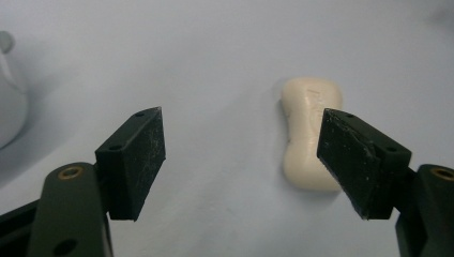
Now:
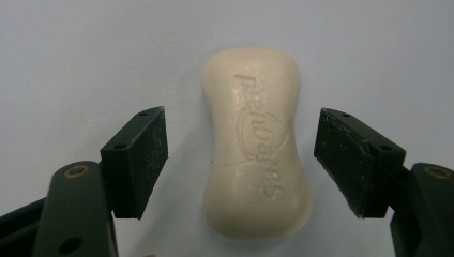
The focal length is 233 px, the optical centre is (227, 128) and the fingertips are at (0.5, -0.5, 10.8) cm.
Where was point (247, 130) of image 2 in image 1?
[315, 119]
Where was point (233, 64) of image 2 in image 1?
[306, 84]
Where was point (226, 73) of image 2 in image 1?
[301, 88]
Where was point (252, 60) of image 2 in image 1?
[316, 82]
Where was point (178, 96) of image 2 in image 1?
[261, 104]
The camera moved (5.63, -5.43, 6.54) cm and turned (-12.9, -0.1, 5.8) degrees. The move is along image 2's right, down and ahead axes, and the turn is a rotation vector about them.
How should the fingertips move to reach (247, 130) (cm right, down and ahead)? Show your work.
In image 1: (315, 119)
Lens distortion: small
Corrected for the turn = (315, 119) rotated by (12.9, 0.1, -5.8) degrees = (315, 56)
Parallax in y = 56 − 130 = -74 px
Pixels from centre = 56 − 128 = -72 px
Depth = (focal length × move down − pixels from centre × move ahead) / parallax = (233 × (-5.43) − (-72) × 6.54) / (-74) = (-1265.19 − (-470.88)) / (-74) = -794.31 / (-74) = 10.7 cm
Right of the camera = (x − centre x) × depth / focal length = (247 − 227) × 10.7 / 233 = 0.9 cm
Down from the camera = (y − centre y) × depth / focal length = (130 − 128) × 10.7 / 233 = 0.1 cm
Offset = (right, down, depth) − fingertips = (0.9, 0.1, 10.7) − (0.5, -0.5, 10.8) = (0.4, 0.6, -0.1) cm
Between the fingers? yes
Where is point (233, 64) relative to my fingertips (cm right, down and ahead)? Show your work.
In image 1: (306, 84)
Lens distortion: small
Corrected for the turn = (306, 84) rotated by (12.9, 0.1, -5.8) degrees = (304, 18)
Parallax in x = 304 − 233 = 71 px
Pixels from centre = 304 − 227 = 77 px
Depth = (focal length × move right − pixels from centre × move ahead) / parallax = (233 × 5.63 − 77 × 6.54) / 71 = (1311.79 − 503.58) / 71 = 808.21 / 71 = 11.4 cm
Right of the camera = (x − centre x) × depth / focal length = (233 − 227) × 11.4 / 233 = 0.3 cm
Down from the camera = (y − centre y) × depth / focal length = (64 − 128) × 11.4 / 233 = -3.1 cm
Offset = (right, down, depth) − fingertips = (0.3, -3.1, 11.4) − (0.5, -0.5, 10.8) = (-0.2, -2.6, 0.6) cm
Between the fingers? no
